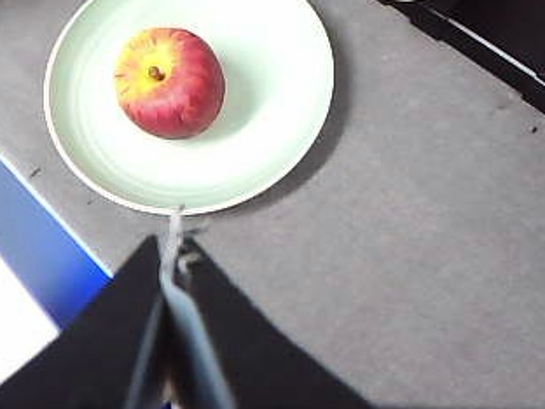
Operator: Can I get the width of the apple? Tell me briefly.
Robot: About 69 millimetres.
Operator: I want to know how far the green plate is from the camera. Tell me briefly.
Robot: Approximately 562 millimetres.
Operator: How far away from the viewer does the apple sit? Tell me briefly.
Robot: Somewhere near 492 millimetres.
